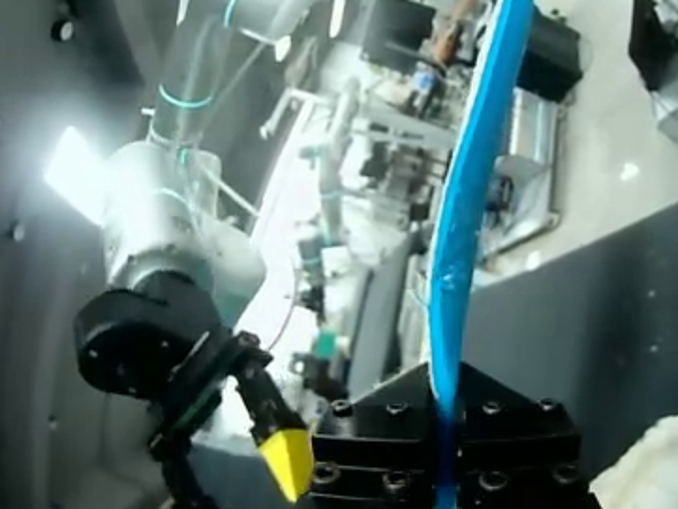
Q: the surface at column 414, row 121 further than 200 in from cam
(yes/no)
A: no
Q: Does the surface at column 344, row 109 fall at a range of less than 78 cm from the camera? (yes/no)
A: no
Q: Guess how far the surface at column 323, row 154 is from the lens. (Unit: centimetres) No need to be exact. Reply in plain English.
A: The depth of the surface at column 323, row 154 is 149 cm.
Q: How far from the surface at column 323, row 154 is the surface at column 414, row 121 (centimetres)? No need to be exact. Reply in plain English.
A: The direct distance between the surface at column 414, row 121 and the surface at column 323, row 154 works out to 87 cm.
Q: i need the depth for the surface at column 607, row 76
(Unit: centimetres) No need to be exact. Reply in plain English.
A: The z-distance from the camera to the surface at column 607, row 76 is 144 cm.
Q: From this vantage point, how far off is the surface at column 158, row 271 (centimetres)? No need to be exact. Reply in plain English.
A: Along the camera's viewing axis, the surface at column 158, row 271 is 27 cm out.
